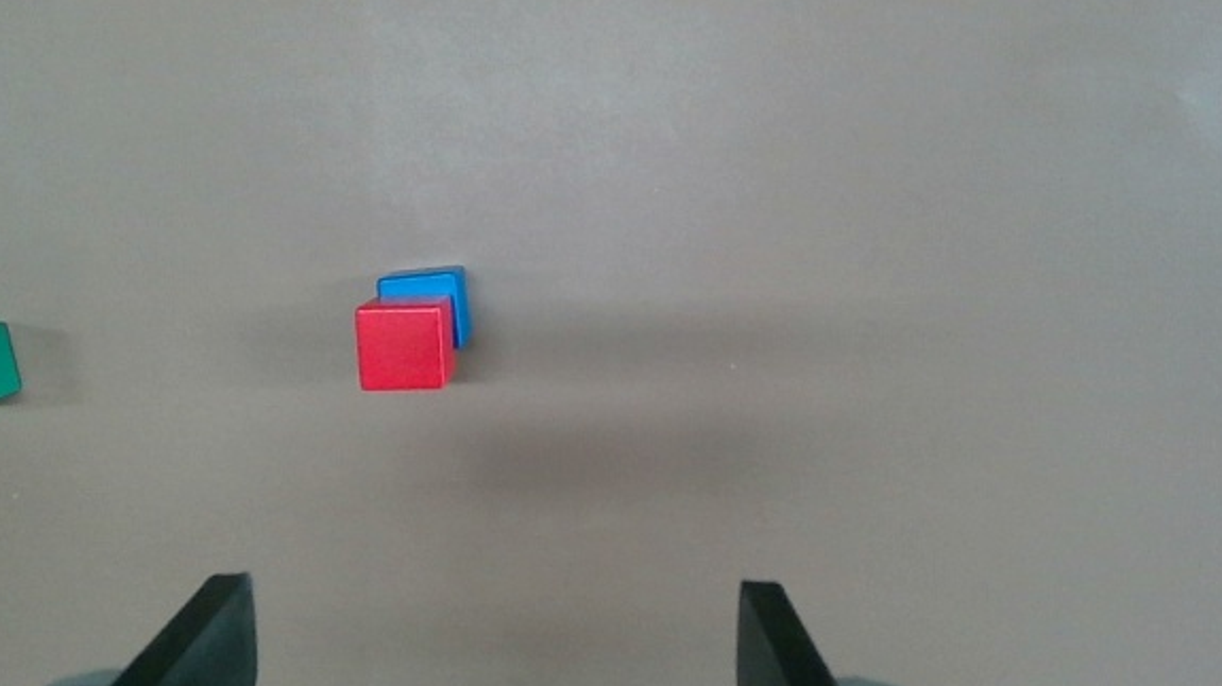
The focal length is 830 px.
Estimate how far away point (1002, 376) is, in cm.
56.8
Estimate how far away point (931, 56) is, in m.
0.540
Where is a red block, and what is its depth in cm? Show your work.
Pixel: (404, 336)
Opposite edges: (358, 346), (454, 343)
Size in pixels = sqrt((454 - 358)**2 + (346 - 343)**2) = 96 px
True size ~ 5.4 cm
Depth = focal length * true size / size in pixels = 830 * 5.4 / 96 = 46.7 cm
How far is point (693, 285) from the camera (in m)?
0.562
